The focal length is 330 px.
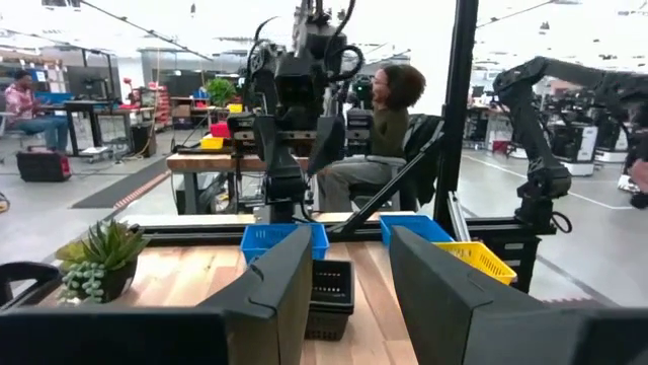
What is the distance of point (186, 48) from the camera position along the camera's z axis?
442.4cm

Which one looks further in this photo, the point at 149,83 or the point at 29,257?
the point at 149,83

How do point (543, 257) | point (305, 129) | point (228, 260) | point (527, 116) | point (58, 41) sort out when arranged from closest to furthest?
point (305, 129), point (228, 260), point (527, 116), point (543, 257), point (58, 41)

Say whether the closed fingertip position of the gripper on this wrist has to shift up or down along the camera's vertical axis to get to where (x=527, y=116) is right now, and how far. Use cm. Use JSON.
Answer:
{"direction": "up", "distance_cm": 18.1}

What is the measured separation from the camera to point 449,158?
0.70 m

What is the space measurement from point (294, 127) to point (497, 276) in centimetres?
40.7

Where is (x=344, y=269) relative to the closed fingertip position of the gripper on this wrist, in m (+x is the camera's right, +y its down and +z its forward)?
(0.018, 0.108, 0.388)

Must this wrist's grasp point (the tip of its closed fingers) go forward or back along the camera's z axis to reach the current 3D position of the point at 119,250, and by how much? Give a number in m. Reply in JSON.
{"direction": "forward", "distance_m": 0.370}

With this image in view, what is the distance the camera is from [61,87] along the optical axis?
461.1cm

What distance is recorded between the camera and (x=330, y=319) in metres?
0.41

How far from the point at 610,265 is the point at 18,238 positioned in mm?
4489

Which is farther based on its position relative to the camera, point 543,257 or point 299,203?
point 543,257

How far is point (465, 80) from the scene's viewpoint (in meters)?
0.66

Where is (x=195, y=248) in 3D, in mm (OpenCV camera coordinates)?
(-267, 131, 671)

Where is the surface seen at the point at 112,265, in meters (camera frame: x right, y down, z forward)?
(-0.311, 0.116, 0.474)

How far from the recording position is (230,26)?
4.36 meters

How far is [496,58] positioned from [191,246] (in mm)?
5074

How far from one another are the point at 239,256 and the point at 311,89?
38.5cm

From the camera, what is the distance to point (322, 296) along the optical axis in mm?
459

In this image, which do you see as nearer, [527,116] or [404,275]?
[404,275]

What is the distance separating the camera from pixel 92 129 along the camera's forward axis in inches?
191.55

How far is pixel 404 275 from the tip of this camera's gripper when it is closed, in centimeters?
2.4

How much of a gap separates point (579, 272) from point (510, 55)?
3.35 metres

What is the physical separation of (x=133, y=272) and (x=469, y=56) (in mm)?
723

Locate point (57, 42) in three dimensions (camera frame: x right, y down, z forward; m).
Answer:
(-3.723, -1.979, 4.490)

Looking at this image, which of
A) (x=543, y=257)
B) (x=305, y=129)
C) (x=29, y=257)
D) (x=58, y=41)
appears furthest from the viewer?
(x=58, y=41)

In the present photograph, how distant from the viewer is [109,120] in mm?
4977
